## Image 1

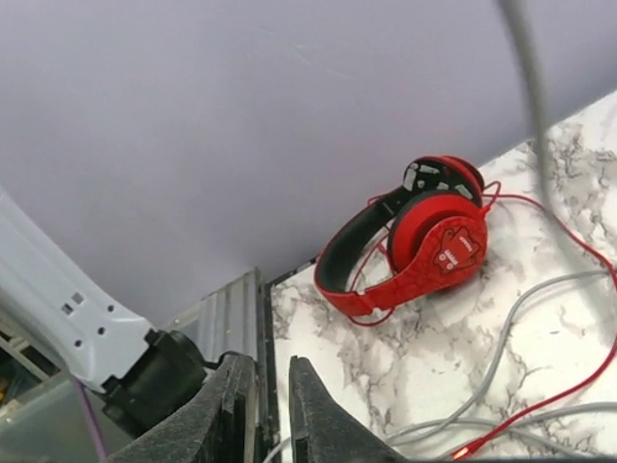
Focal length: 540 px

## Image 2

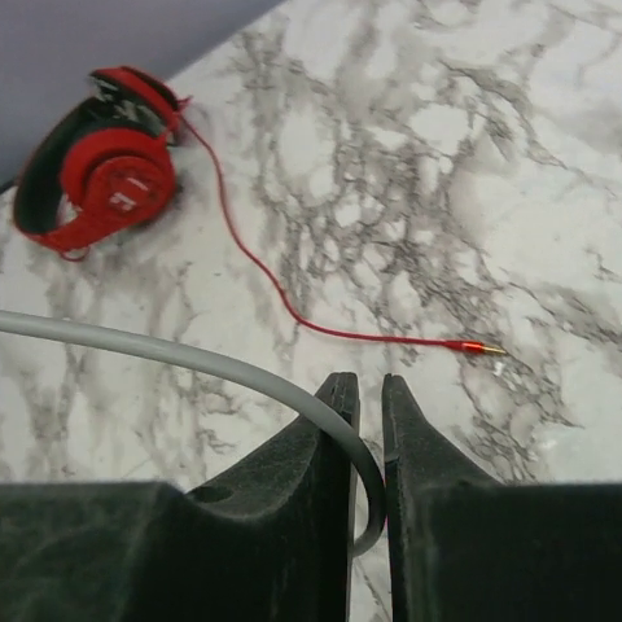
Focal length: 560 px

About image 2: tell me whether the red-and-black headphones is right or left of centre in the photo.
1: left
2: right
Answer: 1
